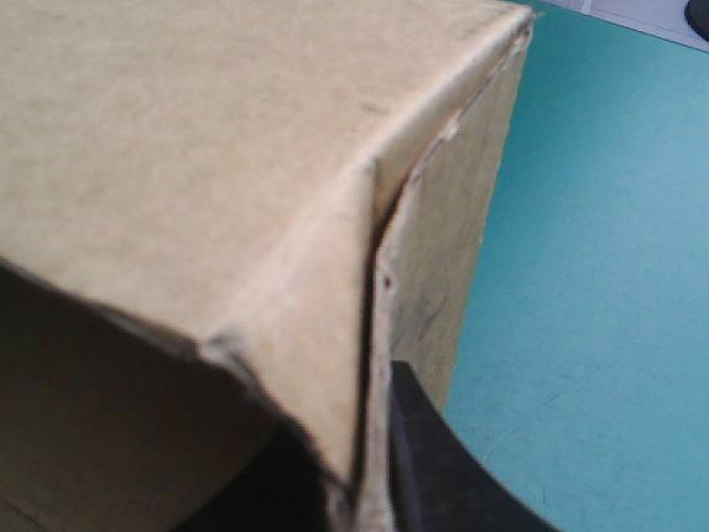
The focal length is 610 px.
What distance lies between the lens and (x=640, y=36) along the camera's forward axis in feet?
1.514

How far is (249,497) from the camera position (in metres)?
0.075

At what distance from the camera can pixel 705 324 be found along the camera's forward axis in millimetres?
292

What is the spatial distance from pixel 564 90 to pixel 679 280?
166mm

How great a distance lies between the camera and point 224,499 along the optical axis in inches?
2.93

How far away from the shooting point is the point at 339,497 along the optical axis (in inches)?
3.08

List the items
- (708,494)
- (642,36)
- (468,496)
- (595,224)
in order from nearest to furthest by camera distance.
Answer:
1. (468,496)
2. (708,494)
3. (595,224)
4. (642,36)

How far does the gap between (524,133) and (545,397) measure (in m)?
0.187

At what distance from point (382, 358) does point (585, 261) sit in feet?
0.795

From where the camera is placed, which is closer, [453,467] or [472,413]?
[453,467]

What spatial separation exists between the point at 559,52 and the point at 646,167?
0.130 meters

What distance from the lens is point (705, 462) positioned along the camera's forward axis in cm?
24.9

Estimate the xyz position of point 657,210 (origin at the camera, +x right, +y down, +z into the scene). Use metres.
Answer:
(0.168, -0.031, 0.341)

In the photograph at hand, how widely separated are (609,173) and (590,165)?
0.012 m

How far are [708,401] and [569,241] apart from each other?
0.099 m

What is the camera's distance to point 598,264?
1.033ft

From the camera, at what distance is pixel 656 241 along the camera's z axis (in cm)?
32.6

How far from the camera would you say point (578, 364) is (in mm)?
276

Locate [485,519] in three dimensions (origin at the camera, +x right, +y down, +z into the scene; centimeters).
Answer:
(1.5, 2.9, 7.1)

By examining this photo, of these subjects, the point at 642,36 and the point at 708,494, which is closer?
the point at 708,494

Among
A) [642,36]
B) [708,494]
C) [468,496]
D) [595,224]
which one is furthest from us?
[642,36]

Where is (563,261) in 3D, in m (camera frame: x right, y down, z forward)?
(0.108, -0.002, 0.316)

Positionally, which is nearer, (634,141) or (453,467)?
(453,467)
